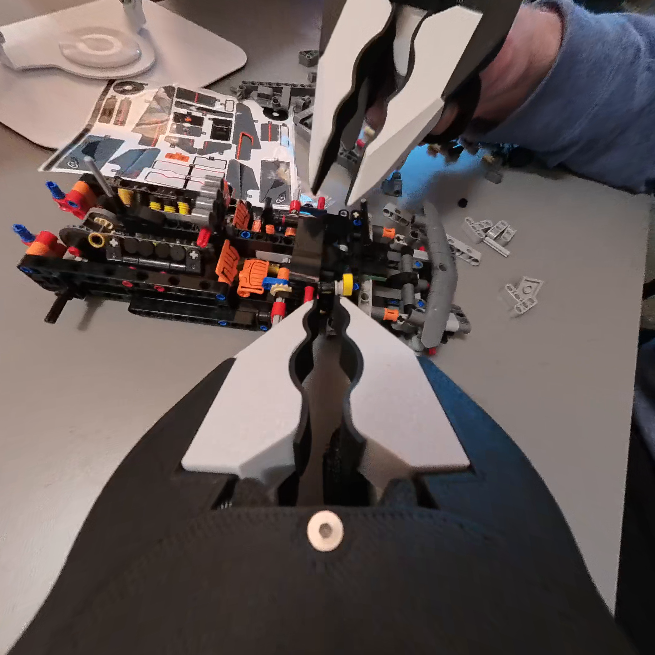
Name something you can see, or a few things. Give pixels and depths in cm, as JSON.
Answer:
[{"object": "worktop", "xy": [95, 397], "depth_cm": 14.6}, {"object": "lego model", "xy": [170, 255], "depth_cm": 15.5}, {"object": "yellow-tipped pin", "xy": [340, 285], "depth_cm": 14.6}]

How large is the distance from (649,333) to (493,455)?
401mm

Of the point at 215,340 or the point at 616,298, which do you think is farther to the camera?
the point at 616,298

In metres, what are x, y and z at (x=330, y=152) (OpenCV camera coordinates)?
(0.001, -0.093, 0.155)

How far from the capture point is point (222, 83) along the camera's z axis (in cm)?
28.6

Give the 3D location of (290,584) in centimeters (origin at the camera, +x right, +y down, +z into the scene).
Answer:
(-0.6, 3.9, 4.3)

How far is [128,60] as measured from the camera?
0.257 meters

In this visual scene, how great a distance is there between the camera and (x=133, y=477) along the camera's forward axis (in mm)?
60

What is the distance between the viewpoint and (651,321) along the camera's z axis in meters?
1.230

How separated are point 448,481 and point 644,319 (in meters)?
1.768

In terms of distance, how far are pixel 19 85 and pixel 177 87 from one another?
11.6 centimetres

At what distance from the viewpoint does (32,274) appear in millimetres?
149

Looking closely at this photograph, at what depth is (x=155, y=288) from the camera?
15.4 cm

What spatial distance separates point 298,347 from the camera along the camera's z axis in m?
0.099

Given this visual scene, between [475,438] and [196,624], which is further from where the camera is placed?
[475,438]

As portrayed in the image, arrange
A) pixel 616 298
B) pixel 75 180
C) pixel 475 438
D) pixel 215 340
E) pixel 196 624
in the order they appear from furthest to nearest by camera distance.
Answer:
pixel 616 298 > pixel 75 180 > pixel 215 340 > pixel 475 438 > pixel 196 624

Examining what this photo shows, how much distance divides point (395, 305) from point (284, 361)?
4.69 inches

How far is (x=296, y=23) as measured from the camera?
363 millimetres
